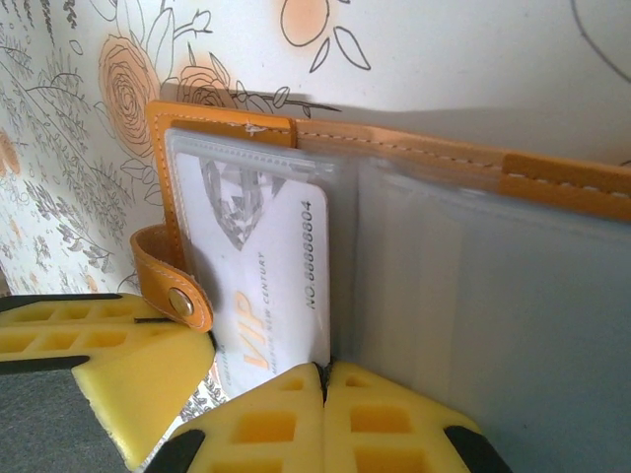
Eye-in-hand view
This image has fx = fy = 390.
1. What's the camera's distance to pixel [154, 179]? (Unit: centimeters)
13.6 cm
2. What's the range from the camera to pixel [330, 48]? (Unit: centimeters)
7.5 cm
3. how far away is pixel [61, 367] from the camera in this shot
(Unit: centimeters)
9.5 cm
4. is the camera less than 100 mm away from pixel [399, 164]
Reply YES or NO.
YES
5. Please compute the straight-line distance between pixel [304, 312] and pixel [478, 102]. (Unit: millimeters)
55 mm
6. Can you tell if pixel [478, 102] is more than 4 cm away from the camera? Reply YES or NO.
YES
